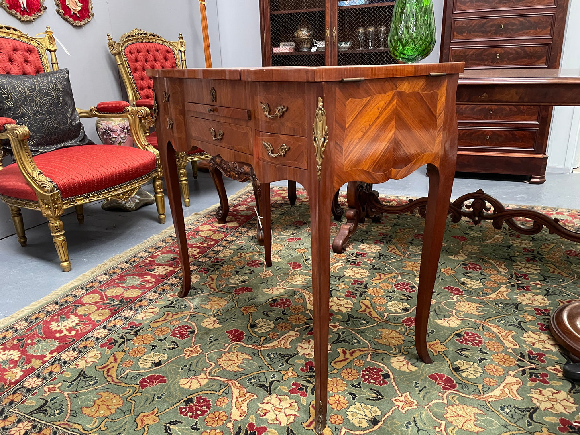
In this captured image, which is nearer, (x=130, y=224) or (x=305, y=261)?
(x=305, y=261)

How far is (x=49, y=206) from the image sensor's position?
7.25 feet

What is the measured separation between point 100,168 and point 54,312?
2.85ft

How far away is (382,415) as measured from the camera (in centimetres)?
128

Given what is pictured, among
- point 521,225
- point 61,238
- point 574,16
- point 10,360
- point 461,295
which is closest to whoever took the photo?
point 10,360

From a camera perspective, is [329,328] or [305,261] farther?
[305,261]

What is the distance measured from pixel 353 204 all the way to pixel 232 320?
40.6 inches

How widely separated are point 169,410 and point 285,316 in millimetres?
646

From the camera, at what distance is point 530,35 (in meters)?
3.39

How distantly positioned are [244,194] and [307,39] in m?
1.95

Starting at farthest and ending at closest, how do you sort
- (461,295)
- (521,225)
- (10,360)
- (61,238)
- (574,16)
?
(574,16), (521,225), (61,238), (461,295), (10,360)

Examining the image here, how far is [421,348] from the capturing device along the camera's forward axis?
1.50m

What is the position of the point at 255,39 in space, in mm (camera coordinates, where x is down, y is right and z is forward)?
(-2138, -419, 4988)

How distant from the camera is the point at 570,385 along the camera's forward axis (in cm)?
138

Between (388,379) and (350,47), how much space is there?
12.2ft

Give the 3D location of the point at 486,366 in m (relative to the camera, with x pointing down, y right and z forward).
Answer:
(0.53, 0.70, 1.48)

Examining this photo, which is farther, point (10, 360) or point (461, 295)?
point (461, 295)

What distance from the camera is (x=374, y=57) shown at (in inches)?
169

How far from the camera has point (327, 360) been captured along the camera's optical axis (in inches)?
47.5

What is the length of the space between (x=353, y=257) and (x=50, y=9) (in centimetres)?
279

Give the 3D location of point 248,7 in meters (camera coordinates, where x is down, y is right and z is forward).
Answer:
(-2.46, -0.48, 4.87)

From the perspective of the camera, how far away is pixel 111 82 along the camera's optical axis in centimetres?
358

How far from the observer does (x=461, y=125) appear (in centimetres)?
376
